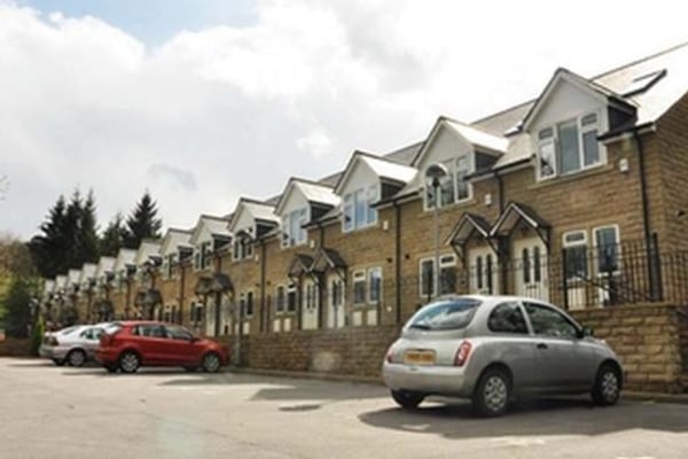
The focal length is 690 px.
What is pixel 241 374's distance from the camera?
2156 cm

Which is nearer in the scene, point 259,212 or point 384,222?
point 384,222

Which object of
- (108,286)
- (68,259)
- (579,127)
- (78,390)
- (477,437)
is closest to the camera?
(477,437)

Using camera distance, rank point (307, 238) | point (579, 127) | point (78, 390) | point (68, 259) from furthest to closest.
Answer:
1. point (68, 259)
2. point (307, 238)
3. point (579, 127)
4. point (78, 390)

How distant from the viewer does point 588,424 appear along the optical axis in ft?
28.0

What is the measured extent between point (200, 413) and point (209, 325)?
27192mm

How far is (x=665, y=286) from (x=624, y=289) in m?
0.93

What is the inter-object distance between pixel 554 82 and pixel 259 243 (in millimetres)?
17834

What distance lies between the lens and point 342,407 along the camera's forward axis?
35.5ft

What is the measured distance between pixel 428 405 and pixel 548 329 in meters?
2.22

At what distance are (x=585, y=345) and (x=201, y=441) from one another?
242 inches

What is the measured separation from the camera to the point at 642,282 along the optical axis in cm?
1586

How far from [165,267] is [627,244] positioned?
3260 cm

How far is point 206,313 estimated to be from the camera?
37094 mm

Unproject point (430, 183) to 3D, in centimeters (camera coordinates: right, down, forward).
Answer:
(285, -153, 2278)

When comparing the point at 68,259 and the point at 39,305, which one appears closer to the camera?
the point at 39,305

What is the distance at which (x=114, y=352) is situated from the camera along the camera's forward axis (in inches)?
805

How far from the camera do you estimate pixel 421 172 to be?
23.6m

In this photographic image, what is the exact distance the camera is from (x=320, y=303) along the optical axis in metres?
27.6

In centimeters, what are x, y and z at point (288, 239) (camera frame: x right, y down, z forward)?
(-248, 43, 3080)

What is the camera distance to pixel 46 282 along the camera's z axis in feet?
217

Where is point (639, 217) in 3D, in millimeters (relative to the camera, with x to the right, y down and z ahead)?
(7061, -288, 16531)

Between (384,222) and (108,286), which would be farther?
(108,286)
